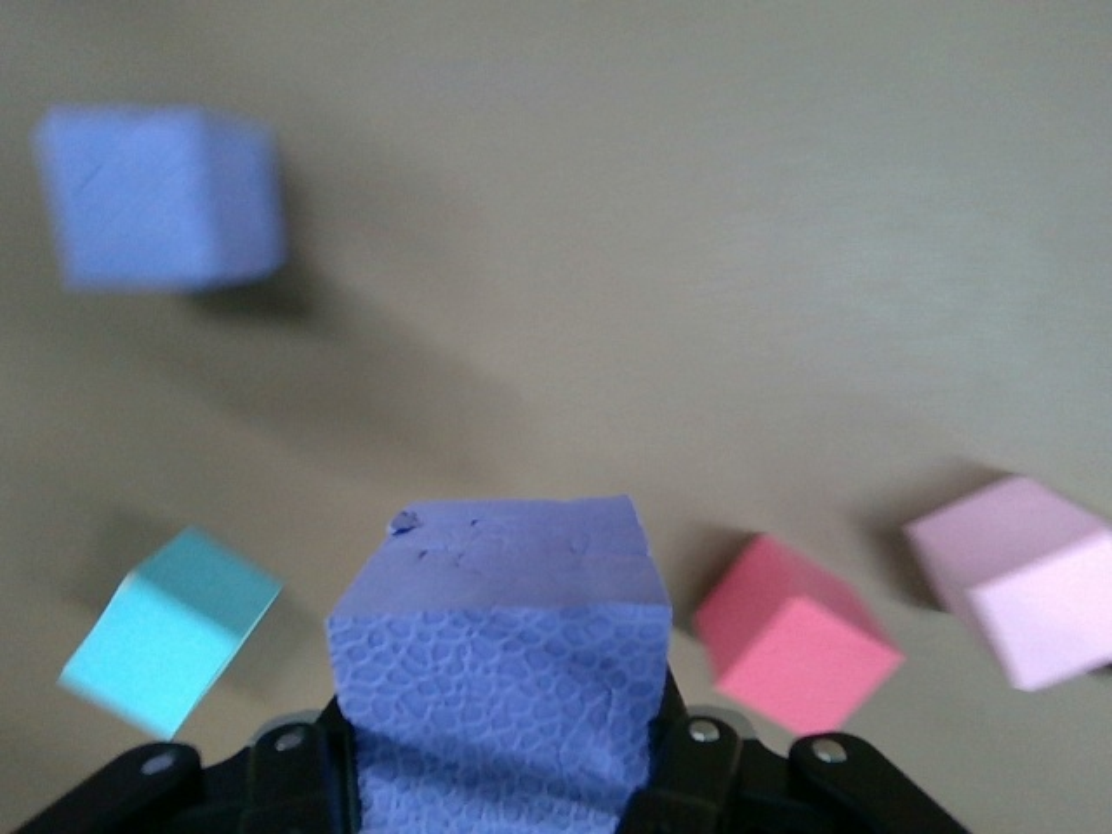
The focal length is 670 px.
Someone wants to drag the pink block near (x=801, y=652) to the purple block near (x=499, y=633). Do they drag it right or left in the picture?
Left
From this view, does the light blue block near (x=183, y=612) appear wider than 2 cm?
Yes
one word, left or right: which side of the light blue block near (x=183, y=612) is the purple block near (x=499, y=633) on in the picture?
Right
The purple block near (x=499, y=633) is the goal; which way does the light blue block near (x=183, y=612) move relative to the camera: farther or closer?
Closer
